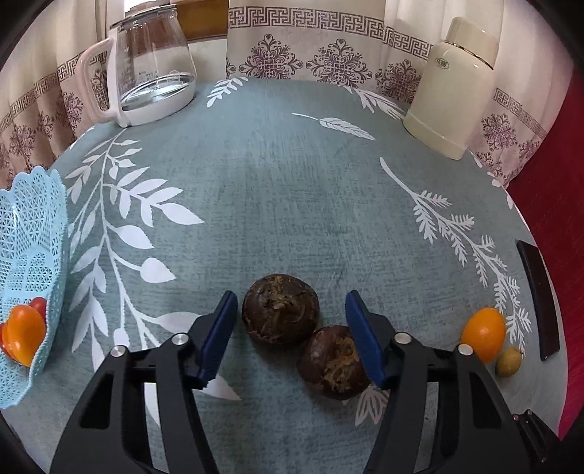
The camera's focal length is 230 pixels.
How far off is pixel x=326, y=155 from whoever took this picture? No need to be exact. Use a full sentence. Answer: From where the picture was taken, pixel x=326, y=155 is about 218 mm away.
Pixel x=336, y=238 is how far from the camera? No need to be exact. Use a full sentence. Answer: The camera is separated from pixel x=336, y=238 by 161 mm.
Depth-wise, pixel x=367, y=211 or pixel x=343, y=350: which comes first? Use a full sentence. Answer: In this photo, of pixel x=367, y=211 and pixel x=343, y=350, the one closer to the camera is pixel x=343, y=350.
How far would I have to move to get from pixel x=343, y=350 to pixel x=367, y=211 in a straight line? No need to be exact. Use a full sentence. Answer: The direct distance between pixel x=343, y=350 and pixel x=367, y=211 works out to 120 mm.
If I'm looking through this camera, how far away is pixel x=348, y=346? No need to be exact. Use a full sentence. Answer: The camera is separated from pixel x=348, y=346 by 99 mm.
